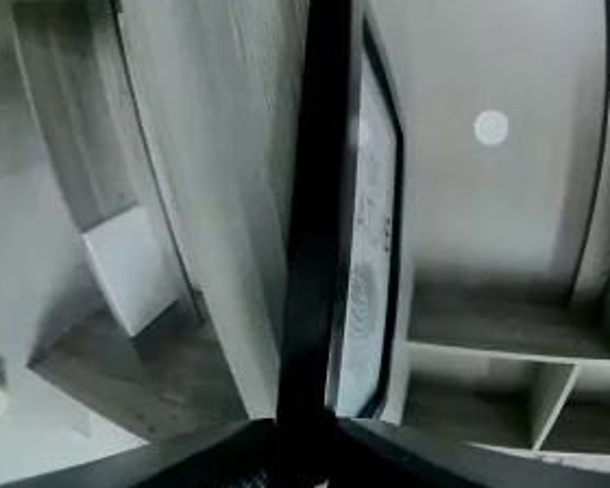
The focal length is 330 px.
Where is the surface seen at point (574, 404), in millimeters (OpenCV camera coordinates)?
(594, 345, 560)

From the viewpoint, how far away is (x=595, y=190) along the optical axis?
1.307ft

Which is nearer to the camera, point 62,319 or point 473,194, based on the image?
point 473,194

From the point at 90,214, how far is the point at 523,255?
675 millimetres

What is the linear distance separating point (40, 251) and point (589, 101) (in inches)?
38.03

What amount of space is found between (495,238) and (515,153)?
0.455 ft

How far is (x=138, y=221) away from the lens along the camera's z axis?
0.485 meters

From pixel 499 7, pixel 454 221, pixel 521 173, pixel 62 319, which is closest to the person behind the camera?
pixel 499 7

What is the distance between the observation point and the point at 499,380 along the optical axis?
0.611 meters

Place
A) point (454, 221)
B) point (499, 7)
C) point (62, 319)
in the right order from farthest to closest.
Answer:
point (62, 319)
point (454, 221)
point (499, 7)

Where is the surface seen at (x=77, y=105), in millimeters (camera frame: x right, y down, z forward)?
(-321, -200, 397)

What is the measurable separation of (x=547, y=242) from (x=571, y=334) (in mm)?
154

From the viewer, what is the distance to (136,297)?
485 millimetres

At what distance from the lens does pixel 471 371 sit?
0.633m

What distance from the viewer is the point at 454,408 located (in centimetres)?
62.5

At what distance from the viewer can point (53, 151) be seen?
375mm

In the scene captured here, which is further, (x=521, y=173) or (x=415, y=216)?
(x=415, y=216)

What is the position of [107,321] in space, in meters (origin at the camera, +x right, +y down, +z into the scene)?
(-0.407, 0.157, 0.608)

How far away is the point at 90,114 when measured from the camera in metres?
0.417

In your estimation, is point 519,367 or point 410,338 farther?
point 519,367

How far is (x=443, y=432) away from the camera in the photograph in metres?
0.589

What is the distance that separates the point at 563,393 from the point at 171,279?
2.221 ft

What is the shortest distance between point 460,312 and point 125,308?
0.547 m
